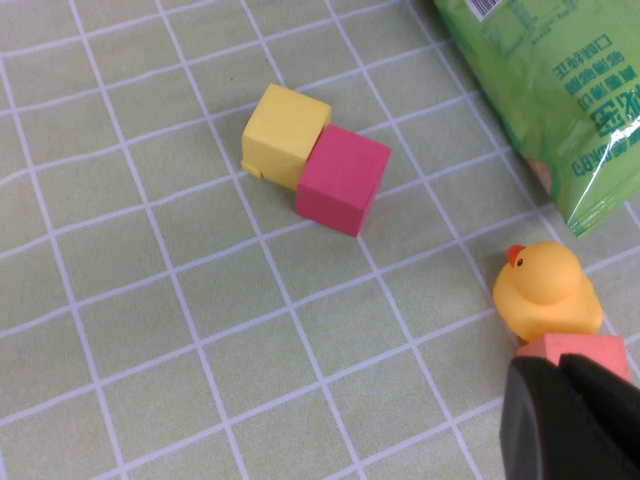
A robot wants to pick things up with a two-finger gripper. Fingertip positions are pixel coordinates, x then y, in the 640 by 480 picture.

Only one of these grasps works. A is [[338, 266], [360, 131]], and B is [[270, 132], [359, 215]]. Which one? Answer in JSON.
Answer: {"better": "A", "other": "too_narrow"}

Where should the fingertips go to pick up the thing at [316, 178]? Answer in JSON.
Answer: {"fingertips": [[283, 223], [341, 125]]}

